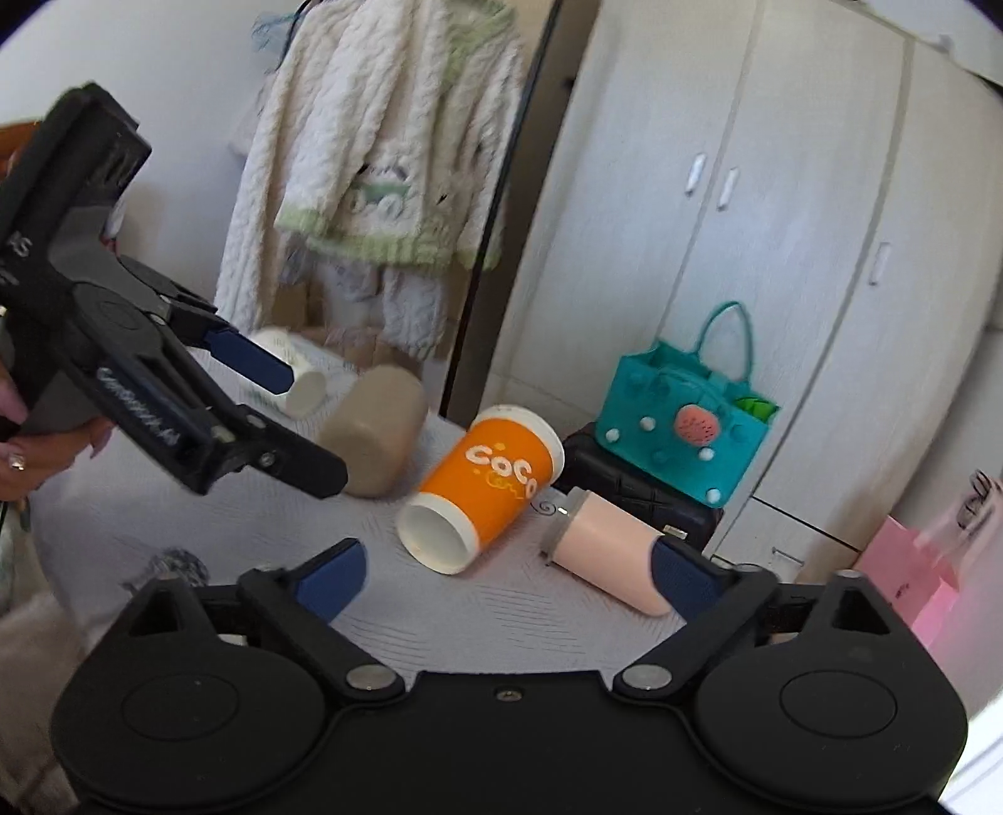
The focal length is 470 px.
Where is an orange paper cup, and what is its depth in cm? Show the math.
Location: (509, 454)
Edges: (446, 456), (511, 521)
Apparent span = √((511 − 446)² + (521 − 456)²) = 92 px
Physical span ≈ 6.7 cm
Depth = focal length × physical span / apparent span = 470 × 6.7 / 92 = 34.2 cm
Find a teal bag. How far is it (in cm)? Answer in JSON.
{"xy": [674, 417], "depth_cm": 78.3}
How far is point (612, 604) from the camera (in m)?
0.336
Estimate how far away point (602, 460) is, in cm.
88.4
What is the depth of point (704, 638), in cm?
6.6
